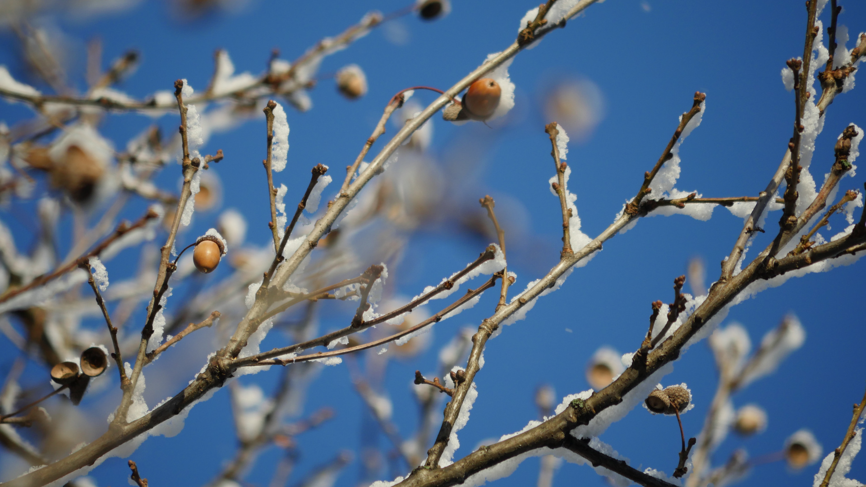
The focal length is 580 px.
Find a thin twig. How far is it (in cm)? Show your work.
Pixel: (163, 259)
Endpoints: (122, 423), (182, 80)
Apparent size = √((182 - 122)² + (423 - 80)²) = 348 px
True size ≈ 17.0 cm
Distance = focal length × true size / apparent size = 580 × 17.0 / 348 = 28.3 cm
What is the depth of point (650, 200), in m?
0.318
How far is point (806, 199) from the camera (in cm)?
29.3
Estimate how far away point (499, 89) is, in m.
0.373
